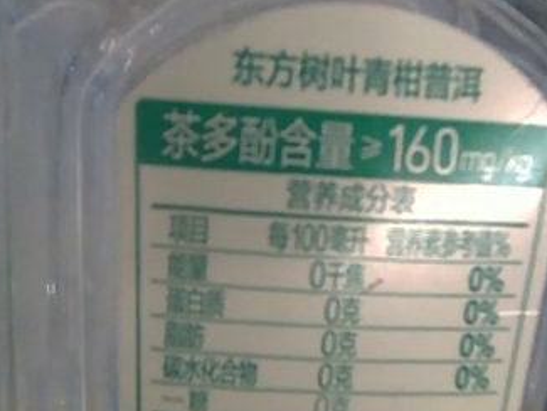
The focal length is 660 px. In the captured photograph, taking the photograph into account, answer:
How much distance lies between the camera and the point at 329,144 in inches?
1.99

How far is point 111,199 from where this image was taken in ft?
0.169

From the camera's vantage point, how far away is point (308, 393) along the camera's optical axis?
0.053 meters

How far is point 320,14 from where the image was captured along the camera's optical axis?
5.0 cm

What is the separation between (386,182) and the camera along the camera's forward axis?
2.03 inches

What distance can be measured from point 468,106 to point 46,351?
40 mm

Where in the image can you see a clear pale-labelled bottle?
[295,229]

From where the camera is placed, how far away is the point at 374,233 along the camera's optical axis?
5.2 cm

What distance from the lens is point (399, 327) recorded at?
0.175 feet

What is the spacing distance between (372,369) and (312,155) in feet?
0.059

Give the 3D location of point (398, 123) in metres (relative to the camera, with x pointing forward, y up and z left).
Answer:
(0.051, 0.006, -0.009)

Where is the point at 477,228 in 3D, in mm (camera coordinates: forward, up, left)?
(53, -2, -16)

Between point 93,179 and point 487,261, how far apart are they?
32mm

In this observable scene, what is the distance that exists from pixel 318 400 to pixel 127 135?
0.085ft

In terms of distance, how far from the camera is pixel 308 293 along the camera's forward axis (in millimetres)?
52
